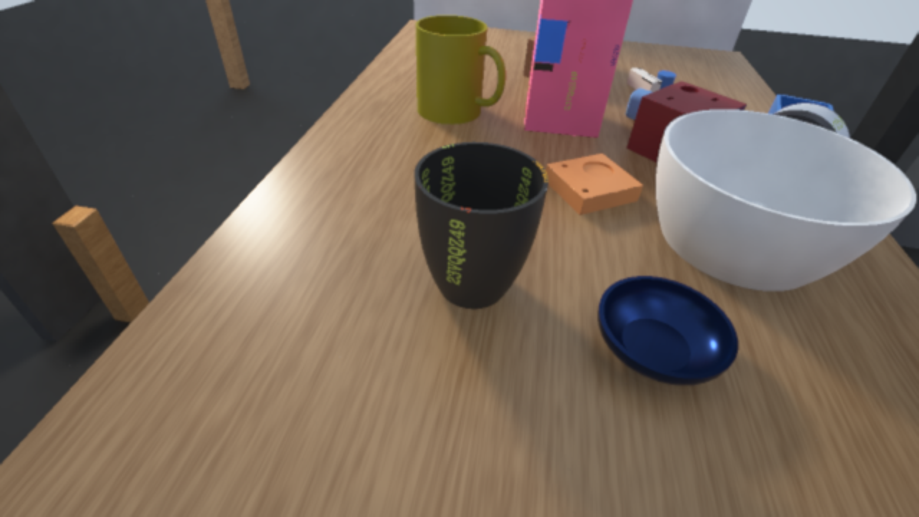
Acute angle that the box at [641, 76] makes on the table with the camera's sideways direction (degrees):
71 deg
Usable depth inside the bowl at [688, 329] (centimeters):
2.4 cm
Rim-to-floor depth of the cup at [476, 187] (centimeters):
10.0 cm
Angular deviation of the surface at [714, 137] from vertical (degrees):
10 deg
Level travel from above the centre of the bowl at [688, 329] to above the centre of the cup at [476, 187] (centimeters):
14.5 cm
